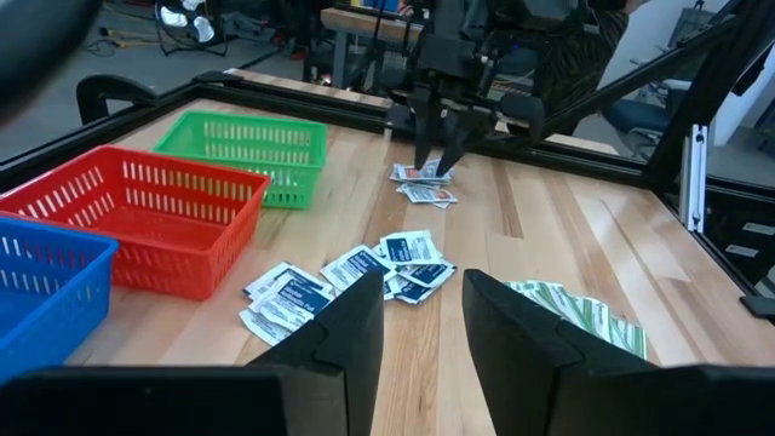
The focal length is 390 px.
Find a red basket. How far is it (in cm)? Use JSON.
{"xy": [176, 206], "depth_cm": 35.6}
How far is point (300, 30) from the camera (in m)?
3.537
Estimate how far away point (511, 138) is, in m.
0.623
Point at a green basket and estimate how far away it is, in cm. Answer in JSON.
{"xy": [273, 147], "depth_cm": 46.1}
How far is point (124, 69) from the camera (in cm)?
311.1
